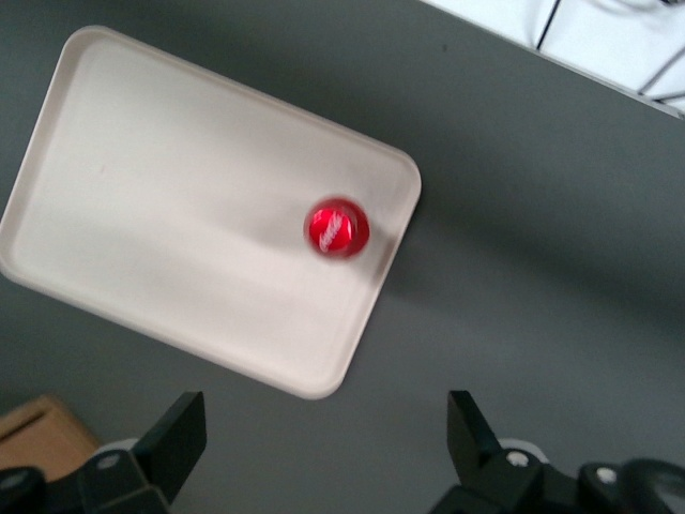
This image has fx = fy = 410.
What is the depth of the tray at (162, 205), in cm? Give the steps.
Actual span ≈ 38.8 cm
Edges: (28, 142), (382, 284)
Span in the image = √((382 − 28)² + (284 − 142)²) = 381 px
Depth = focal length × actual span / span in the image = 410 × 38.8 / 381 = 41.8 cm
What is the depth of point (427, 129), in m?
0.421
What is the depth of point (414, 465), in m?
0.450
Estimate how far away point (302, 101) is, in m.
0.417
